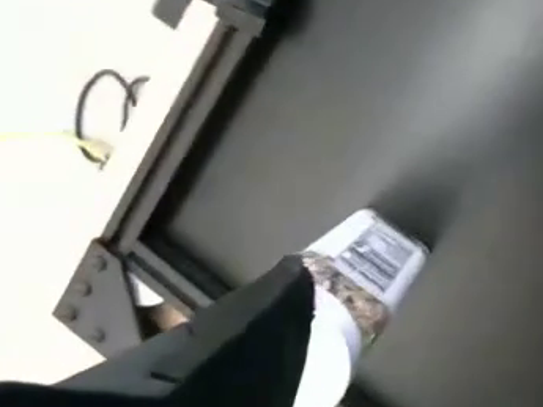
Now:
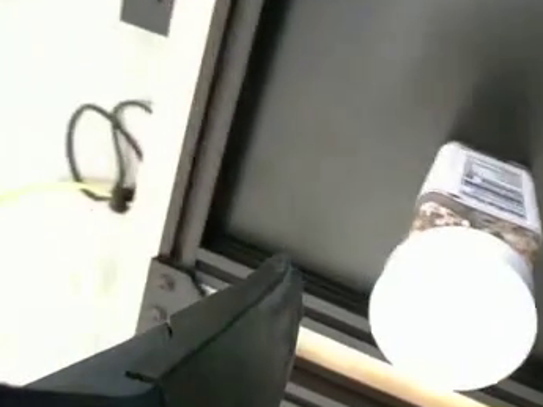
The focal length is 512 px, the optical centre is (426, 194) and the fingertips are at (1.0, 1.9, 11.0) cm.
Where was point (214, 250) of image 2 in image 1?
[148, 246]
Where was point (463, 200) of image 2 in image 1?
[336, 264]
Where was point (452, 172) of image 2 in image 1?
[346, 237]
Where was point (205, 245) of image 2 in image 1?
[142, 239]
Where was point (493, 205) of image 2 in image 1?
[362, 274]
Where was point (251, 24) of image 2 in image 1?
[225, 75]
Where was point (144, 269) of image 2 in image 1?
[85, 246]
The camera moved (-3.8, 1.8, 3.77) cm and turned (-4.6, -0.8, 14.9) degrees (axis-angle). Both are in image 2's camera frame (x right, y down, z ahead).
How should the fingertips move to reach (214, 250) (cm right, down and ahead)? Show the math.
In image 1: (148, 246)
Lens distortion: small
With the camera's turn undone = (148, 246) rotated by (4.6, 0.8, -14.9) degrees = (177, 272)
Parallax in x = 177 - 214 = -37 px
Pixels from centre = 177 - 426 = -249 px
Depth = (focal length · move right - pixels from centre · move ahead) / parallax = (512 · (-3.8) - (-249) · 3.77) / (-37) = (-1945.6 - (-938.73)) / (-37) = -1006.87 / (-37) = 27.2 cm
Right of the camera = (x - centre x) · depth / focal length = (214 - 426) · 27.2 / 512 = -11.3 cm
Down from the camera = (y - centre y) · depth / focal length = (250 - 194) · 27.2 / 512 = 3.0 cm
Offset = (right, down, depth) - fingertips = (-11.3, 3.0, 27.2) - (1.0, 1.9, 11.0) = (-12.3, 1.1, 16.2) cm
Would the fingertips close on that exact spot? no
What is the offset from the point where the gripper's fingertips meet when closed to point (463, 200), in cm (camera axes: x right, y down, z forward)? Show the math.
In image 1: (336, 264)
Lens distortion: small
With the camera's turn undone = (336, 264) rotated by (4.6, 0.8, -14.9) degrees = (360, 242)
Parallax in x = 360 - 463 = -103 px
Pixels from centre = 360 - 426 = -66 px
Depth = (focal length · move right - pixels from centre · move ahead) / parallax = (512 · (-3.8) - (-66) · 3.77) / (-103) = (-1945.6 - (-248.82)) / (-103) = -1696.78 / (-103) = 16.5 cm
Right of the camera = (x - centre x) · depth / focal length = (463 - 426) · 16.5 / 512 = 1.2 cm
Down from the camera = (y - centre y) · depth / focal length = (200 - 194) · 16.5 / 512 = 0.2 cm
Offset = (right, down, depth) - fingertips = (1.2, 0.2, 16.5) - (1.0, 1.9, 11.0) = (0.2, -1.7, 5.5) cm
Would the fingertips close on that exact spot? no
